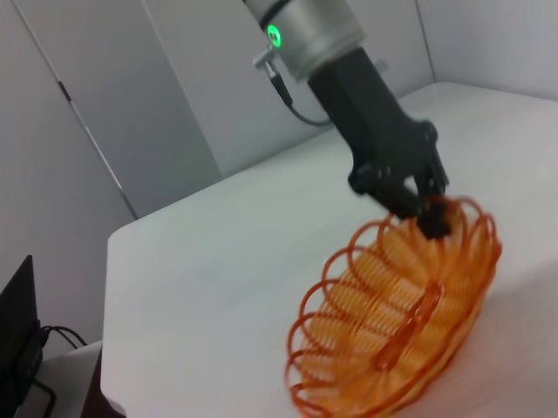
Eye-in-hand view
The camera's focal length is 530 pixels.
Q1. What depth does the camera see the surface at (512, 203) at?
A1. Approximately 48.8 centimeters

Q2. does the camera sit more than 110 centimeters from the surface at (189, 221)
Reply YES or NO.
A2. NO

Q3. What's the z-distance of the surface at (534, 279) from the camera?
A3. Approximately 39.2 centimeters

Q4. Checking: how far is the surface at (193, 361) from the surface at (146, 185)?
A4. Approximately 67.6 centimeters

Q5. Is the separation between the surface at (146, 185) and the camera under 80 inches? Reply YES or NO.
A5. YES

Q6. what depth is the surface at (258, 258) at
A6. Approximately 57.8 centimeters

